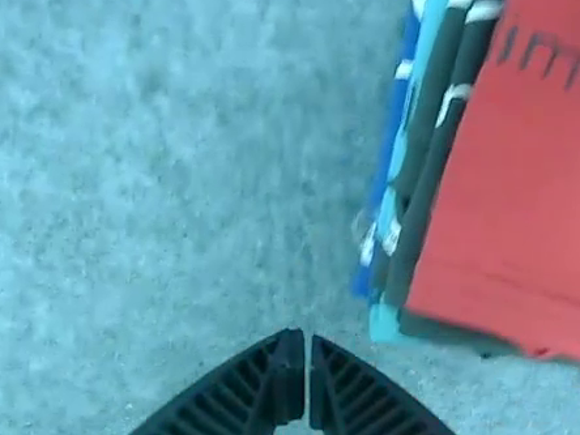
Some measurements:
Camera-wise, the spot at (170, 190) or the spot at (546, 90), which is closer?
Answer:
spot at (546, 90)
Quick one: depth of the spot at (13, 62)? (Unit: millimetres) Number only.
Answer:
234
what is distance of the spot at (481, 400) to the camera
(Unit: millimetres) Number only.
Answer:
261
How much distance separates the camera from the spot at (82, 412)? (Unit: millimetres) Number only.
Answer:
264
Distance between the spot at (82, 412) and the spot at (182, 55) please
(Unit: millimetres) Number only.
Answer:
157
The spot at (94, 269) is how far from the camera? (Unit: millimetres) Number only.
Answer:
250
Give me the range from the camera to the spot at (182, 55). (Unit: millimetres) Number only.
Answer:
232
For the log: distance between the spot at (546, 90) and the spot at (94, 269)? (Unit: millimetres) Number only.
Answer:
184
